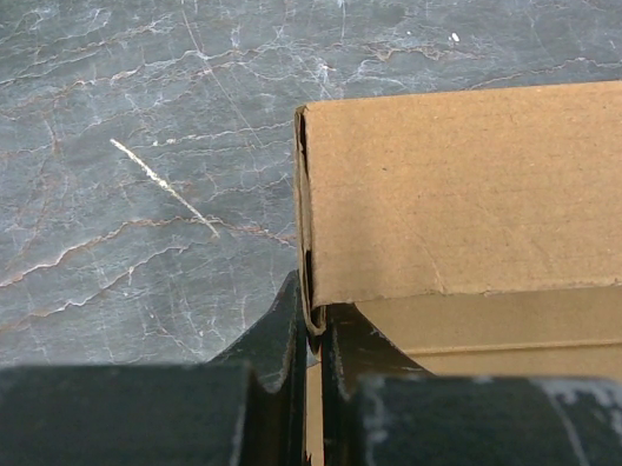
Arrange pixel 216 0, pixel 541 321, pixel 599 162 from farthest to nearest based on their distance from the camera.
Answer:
pixel 216 0, pixel 541 321, pixel 599 162

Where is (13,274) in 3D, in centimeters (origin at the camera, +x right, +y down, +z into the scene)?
(-12.7, 1.8, 20.0)

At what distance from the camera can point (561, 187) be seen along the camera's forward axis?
0.093 metres

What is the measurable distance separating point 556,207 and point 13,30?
26.0cm

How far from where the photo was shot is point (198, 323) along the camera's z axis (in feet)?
0.620

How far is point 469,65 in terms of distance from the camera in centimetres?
20.8

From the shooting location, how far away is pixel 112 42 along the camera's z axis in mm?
224

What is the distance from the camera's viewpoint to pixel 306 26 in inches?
8.62

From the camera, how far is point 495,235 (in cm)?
9.1

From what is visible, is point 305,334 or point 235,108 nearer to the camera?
point 305,334

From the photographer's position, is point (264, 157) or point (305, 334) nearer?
point (305, 334)

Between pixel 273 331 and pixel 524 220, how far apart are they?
56mm

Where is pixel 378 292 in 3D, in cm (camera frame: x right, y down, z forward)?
(1.3, 1.2, 9.0)

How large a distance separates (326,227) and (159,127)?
5.73 inches

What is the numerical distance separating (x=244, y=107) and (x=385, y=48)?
0.235ft

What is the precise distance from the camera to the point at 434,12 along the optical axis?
216 mm

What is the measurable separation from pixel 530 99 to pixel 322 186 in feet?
0.162

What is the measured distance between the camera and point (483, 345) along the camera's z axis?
0.178 metres

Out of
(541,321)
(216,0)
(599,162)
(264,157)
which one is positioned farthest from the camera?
(216,0)

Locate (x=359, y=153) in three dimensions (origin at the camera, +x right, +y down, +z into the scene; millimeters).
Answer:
(10, -17, 97)

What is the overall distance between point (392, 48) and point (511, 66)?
55mm

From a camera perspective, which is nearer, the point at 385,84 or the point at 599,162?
the point at 599,162

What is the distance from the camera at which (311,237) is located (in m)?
0.095
